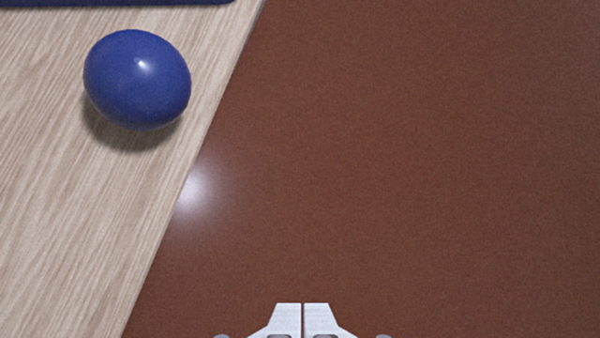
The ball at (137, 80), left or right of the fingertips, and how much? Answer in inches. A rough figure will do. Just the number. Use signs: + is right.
-3
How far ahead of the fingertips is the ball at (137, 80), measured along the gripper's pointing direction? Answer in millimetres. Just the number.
77
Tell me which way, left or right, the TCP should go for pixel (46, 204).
left
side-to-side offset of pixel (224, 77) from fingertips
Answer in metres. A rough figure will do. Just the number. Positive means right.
-0.06
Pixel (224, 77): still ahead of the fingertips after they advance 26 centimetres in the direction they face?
No
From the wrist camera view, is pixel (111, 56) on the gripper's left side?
Yes
